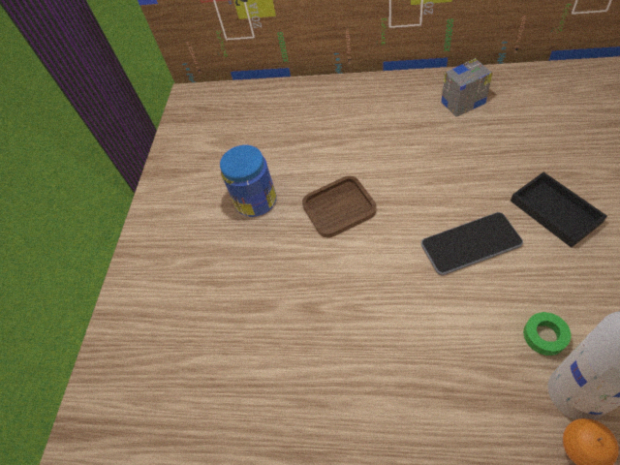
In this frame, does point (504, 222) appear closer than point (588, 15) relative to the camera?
Yes

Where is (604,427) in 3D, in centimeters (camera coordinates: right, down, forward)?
(36.2, 23.9, 57.9)

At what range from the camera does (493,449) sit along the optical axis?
0.625 meters

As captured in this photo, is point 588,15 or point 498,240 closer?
point 498,240

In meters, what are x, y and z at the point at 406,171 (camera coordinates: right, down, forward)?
(0.185, -0.116, 0.904)

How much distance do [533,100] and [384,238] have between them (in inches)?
17.77

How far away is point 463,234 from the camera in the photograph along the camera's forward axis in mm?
802

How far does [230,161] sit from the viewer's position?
0.819 m

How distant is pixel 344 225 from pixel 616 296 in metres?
0.436

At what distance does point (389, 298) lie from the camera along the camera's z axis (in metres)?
0.764

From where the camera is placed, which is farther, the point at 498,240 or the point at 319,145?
the point at 319,145

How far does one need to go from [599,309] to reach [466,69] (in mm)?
504

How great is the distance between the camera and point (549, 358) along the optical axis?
679 millimetres

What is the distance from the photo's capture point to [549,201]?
32.38 inches

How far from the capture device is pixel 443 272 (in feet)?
2.519

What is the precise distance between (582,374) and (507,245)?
0.273 meters

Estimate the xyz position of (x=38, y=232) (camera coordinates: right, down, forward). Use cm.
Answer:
(-119.3, -0.2, 207.4)

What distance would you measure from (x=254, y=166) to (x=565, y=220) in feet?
1.751

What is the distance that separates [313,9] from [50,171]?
180.4 cm

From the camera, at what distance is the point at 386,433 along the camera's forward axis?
0.653 meters

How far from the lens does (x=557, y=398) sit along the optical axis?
0.630m
